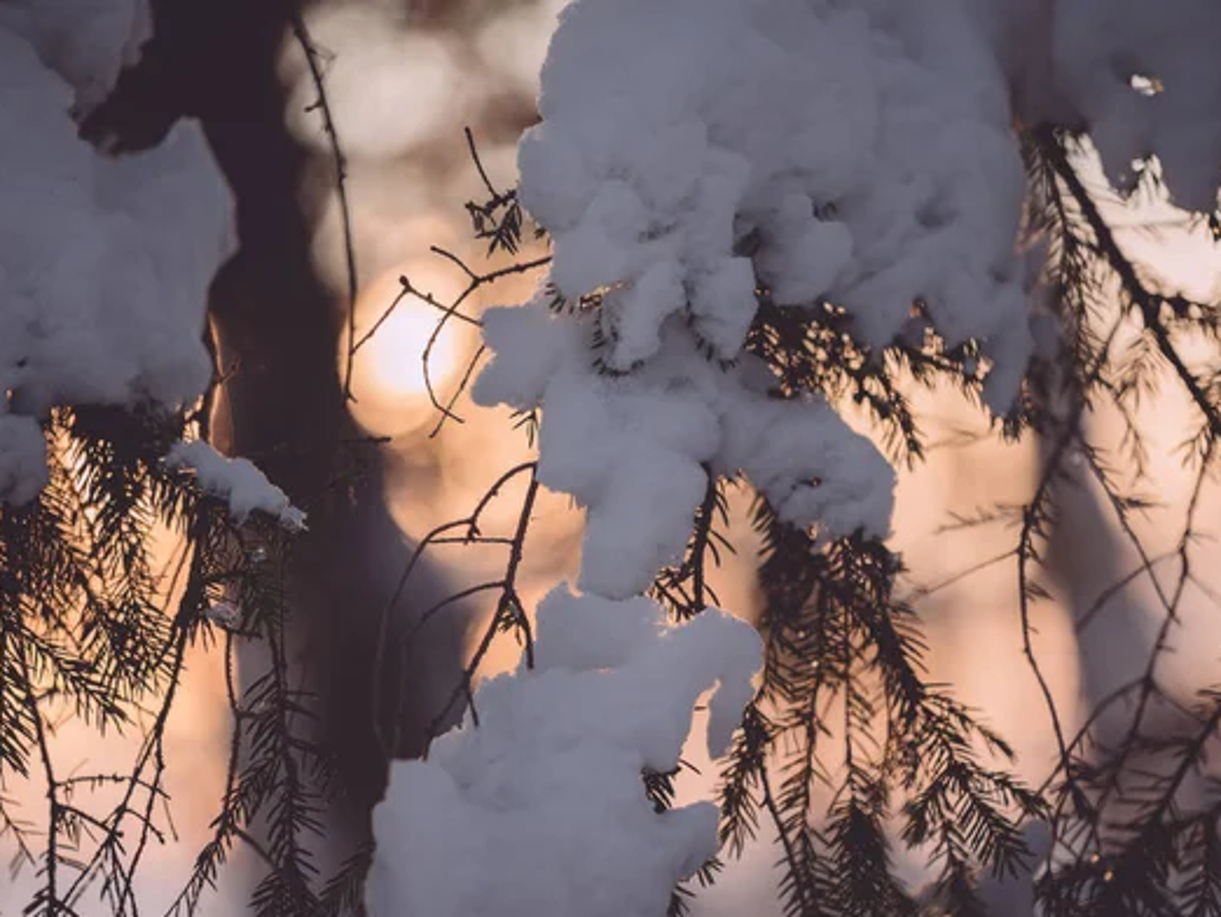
1. What is the maximum extent of the clump of snow on needles at (235, 483)? Round it.
7 centimeters
2. I'd like the distance from the camera to the clump of snow on needles at (235, 483). Round it.
60 centimeters
